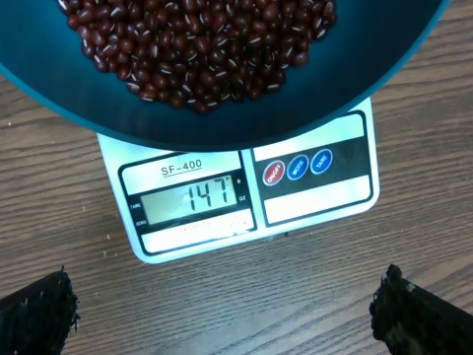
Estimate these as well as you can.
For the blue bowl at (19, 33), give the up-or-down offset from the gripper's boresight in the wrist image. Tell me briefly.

About 6.9 centimetres up.

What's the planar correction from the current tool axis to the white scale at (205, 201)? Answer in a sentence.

It's 1.5 centimetres left and 2.1 centimetres down in the gripper's frame.

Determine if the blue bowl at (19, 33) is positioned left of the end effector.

yes

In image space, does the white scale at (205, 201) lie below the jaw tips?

No.

